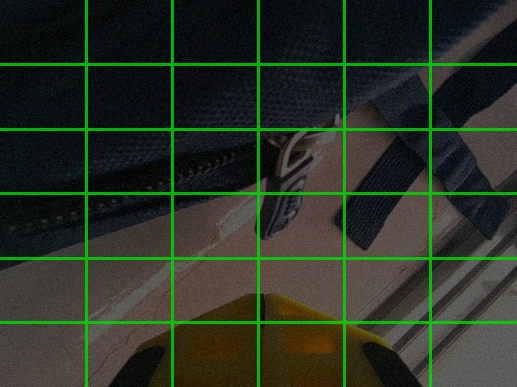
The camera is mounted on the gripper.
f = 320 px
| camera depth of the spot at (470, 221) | 18.1 cm |
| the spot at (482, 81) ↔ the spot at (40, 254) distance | 20.9 cm |
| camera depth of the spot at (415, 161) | 15.7 cm |
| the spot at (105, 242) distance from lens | 11.3 cm |
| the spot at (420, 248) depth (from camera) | 17.2 cm |
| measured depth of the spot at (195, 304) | 13.1 cm |
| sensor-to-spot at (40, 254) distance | 10.4 cm |
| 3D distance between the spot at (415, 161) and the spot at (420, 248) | 5.0 cm |
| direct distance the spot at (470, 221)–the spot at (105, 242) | 18.9 cm |
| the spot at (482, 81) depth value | 16.0 cm |
